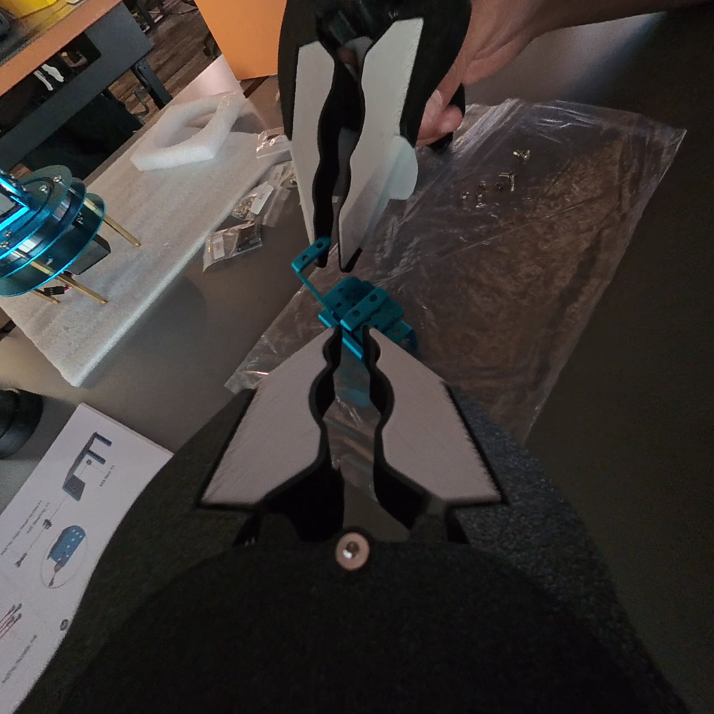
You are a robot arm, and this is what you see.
Is pixel (64,213) less than 0.4 metres from the camera? (Y/N)
Answer: Y
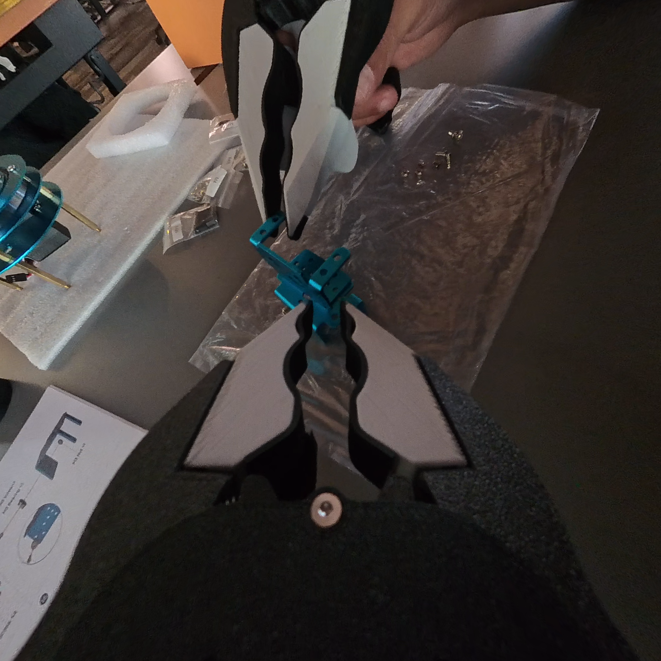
Is the blue perforated metal bracket assembly @ (314,275) less than 0.2 metres from the camera? (Y/N)
Answer: Y
